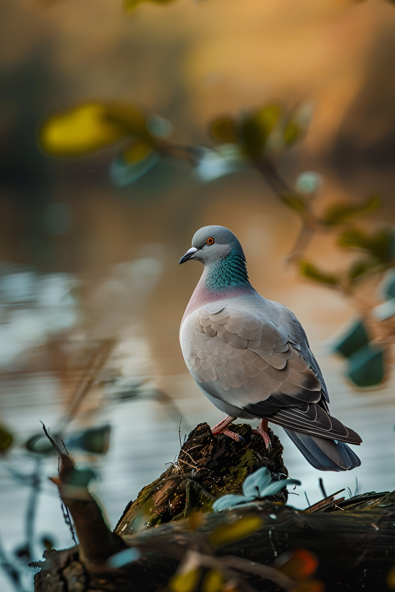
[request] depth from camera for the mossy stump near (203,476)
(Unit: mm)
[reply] 1084 mm
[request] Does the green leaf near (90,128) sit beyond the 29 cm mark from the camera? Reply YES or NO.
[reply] YES
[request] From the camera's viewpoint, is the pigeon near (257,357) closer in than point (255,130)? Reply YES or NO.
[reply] NO
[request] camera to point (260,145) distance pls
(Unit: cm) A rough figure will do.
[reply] 54 cm
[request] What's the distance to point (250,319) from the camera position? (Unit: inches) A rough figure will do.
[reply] 43 in
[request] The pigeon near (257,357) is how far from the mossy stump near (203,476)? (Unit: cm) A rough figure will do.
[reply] 17 cm
